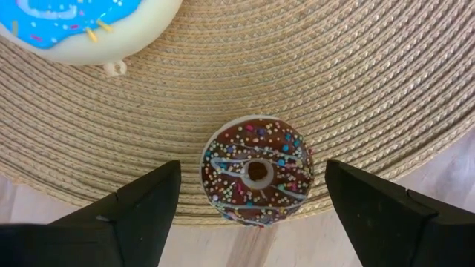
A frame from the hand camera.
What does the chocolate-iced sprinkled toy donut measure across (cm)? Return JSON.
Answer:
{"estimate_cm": 4.4}
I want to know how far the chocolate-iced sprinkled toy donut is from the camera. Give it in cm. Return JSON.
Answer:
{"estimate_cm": 10.2}
